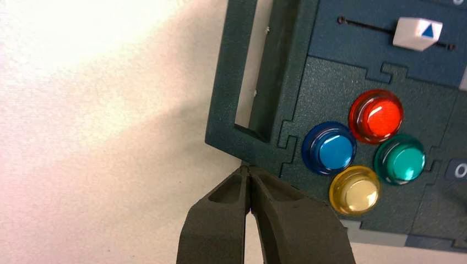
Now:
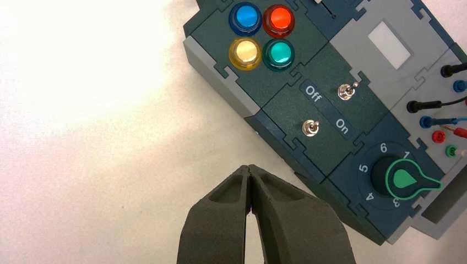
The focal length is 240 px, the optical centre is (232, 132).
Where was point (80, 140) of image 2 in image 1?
[38, 170]
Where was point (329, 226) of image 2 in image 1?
on the gripper
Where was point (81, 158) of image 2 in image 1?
[43, 194]
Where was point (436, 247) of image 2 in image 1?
out of view
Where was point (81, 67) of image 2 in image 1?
[26, 64]
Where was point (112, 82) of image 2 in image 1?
[77, 87]
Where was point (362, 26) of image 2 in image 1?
out of view
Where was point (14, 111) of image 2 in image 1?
out of view
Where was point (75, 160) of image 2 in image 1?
[34, 197]
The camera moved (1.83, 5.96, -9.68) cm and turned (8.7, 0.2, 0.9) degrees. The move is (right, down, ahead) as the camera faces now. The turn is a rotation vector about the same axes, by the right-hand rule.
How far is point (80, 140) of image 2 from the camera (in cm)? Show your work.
Same point in image 1: (38, 170)
Lens distortion: small
Corrected for the turn = (38, 170) rotated by (-8.7, -0.2, -0.9) degrees = (30, 212)
Shift in y = 212 − 140 = 72 px
Pixels from centre = 212 − 132 = 80 px
Depth = (focal length × move down − pixels from centre × move ahead) ÷ shift = (240 × 5.96 − 80 × (-9.68)) ÷ 72 = (1430.4 − (-774.4)) ÷ 72 = 2204.8 ÷ 72 = 30.6 cm
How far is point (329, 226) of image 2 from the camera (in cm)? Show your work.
Same point in image 1: it moves with the camera, so can't triangulate
Estimated depth ≈ 7.2 cm
